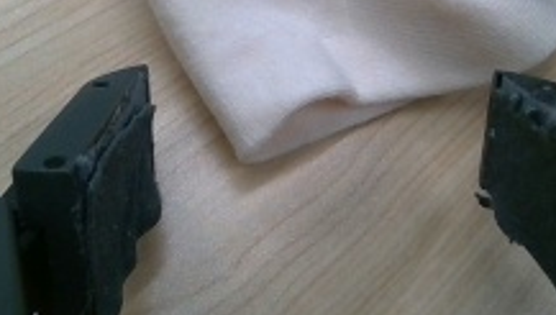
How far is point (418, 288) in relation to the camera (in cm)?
10.8

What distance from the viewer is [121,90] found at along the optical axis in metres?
0.082

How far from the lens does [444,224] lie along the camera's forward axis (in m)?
0.114

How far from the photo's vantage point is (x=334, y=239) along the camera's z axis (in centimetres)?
10.9

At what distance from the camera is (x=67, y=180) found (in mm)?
64

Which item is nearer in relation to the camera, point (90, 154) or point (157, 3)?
point (90, 154)

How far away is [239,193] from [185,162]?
0.041 ft

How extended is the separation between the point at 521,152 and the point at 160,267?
0.064m

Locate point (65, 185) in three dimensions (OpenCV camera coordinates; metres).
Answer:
(-0.024, 0.003, 0.064)

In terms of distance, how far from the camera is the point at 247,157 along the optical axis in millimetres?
110

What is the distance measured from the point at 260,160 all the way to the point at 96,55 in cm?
4.3

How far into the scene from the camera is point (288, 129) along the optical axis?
0.110 metres

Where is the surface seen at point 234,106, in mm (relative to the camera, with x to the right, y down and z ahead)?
(-9, -10, 107)

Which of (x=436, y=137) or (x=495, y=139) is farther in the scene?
(x=436, y=137)

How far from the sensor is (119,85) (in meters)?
0.083

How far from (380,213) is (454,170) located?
20 millimetres

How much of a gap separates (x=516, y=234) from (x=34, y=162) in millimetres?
78

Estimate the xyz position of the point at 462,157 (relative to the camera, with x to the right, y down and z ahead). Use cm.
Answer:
(4.0, 0.0, 12.1)

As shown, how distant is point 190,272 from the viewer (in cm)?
10.2

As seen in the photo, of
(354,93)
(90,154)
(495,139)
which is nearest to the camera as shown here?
(90,154)

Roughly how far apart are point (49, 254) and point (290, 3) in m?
0.073

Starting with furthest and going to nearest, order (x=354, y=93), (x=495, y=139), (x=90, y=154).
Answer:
1. (x=354, y=93)
2. (x=495, y=139)
3. (x=90, y=154)
